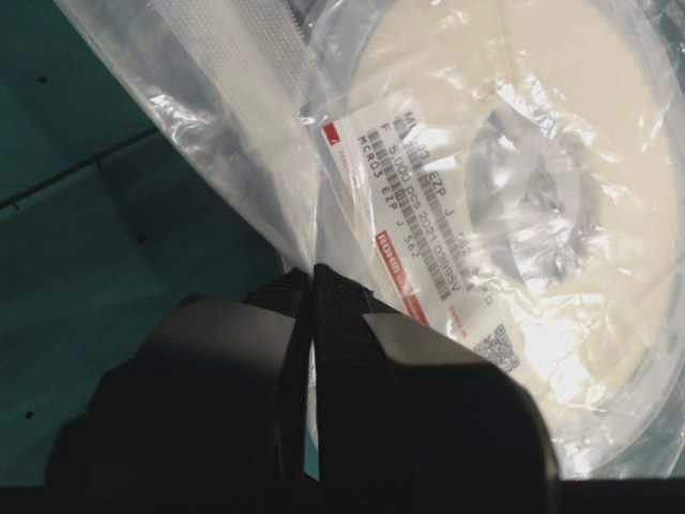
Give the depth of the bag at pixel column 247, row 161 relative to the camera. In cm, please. 17.1 centimetres, roughly.
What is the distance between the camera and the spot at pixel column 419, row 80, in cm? It's 18.9 centimetres away.
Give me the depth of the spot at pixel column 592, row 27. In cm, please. The camera is 21.6 centimetres from the spot at pixel column 592, row 27.
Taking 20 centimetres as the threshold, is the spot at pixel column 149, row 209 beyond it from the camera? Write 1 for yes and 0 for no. 0
